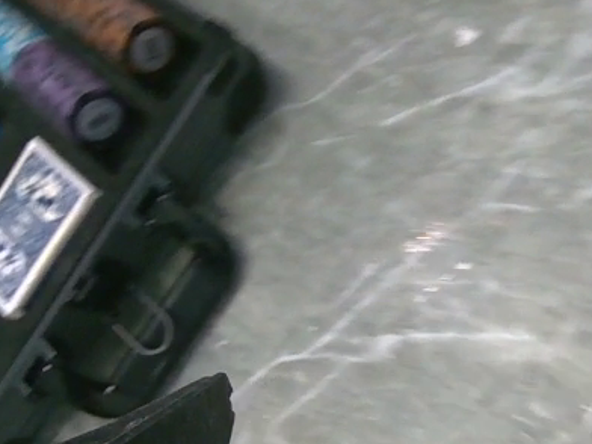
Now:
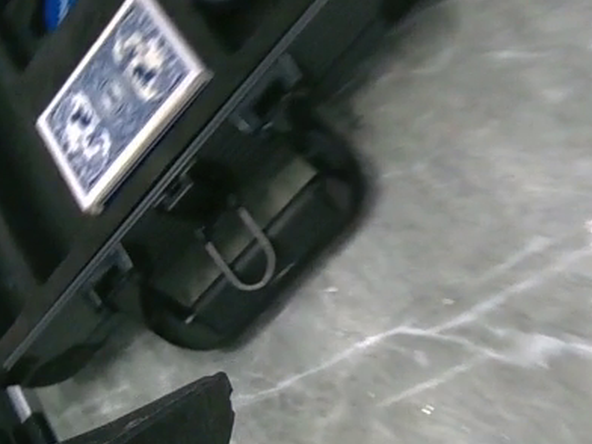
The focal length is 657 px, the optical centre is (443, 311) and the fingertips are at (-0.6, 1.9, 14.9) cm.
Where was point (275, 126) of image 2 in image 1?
[157, 221]
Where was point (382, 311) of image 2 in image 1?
[265, 349]
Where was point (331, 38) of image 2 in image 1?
[191, 151]
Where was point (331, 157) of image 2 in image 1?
[204, 238]
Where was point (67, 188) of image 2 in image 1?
out of view
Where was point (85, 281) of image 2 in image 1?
[15, 373]
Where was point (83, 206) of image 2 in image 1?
[5, 313]
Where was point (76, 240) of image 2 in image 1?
[1, 346]
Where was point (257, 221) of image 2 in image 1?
[153, 299]
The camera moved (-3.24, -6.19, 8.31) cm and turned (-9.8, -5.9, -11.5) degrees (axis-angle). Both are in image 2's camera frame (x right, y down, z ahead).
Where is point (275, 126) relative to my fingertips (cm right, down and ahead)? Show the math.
Same point in image 1: (157, 221)
Lens distortion: small
Without the rotation = (157, 221) rotated by (9.8, 5.9, 11.5) degrees = (258, 59)
Parallax in y = 59 − 126 = -67 px
Pixels from centre = 59 − 311 = -252 px
Depth = (focal length × move down − pixels from centre × move ahead) / parallax = (657 × (-6.19) − (-252) × 8.31) / (-67) = (-4066.83 − (-2094.12)) / (-67) = -1972.71 / (-67) = 29.4 cm
Right of the camera = (x − centre x) × depth / focal length = (275 − 443) × 29.4 / 657 = -7.5 cm
Down from the camera = (y − centre y) × depth / focal length = (126 − 311) × 29.4 / 657 = -8.3 cm
From the fingertips = (right, down, depth) − fingertips = (-7.5, -8.3, 29.4) − (-0.6, 1.9, 14.9) = (-6.9, -10.2, 14.5) cm
Between the fingers? no
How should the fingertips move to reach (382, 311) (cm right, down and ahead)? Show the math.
Same point in image 1: (265, 349)
Lens distortion: small
Without the rotation = (265, 349) rotated by (9.8, 5.9, 11.5) degrees = (342, 208)
Parallax in y = 208 − 311 = -103 px
Pixels from centre = 208 − 311 = -103 px
Depth = (focal length × move down − pixels from centre × move ahead) / parallax = (657 × (-6.19) − (-103) × 8.31) / (-103) = (-4066.83 − (-855.93)) / (-103) = -3210.9 / (-103) = 31.2 cm
Right of the camera = (x − centre x) × depth / focal length = (382 − 443) × 31.2 / 657 = -2.9 cm
Down from the camera = (y − centre y) × depth / focal length = (311 − 311) × 31.2 / 657 = 0.0 cm
From the fingertips = (right, down, depth) − fingertips = (-2.9, 0.0, 31.2) − (-0.6, 1.9, 14.9) = (-2.3, -1.9, 16.3) cm
Between the fingers? no
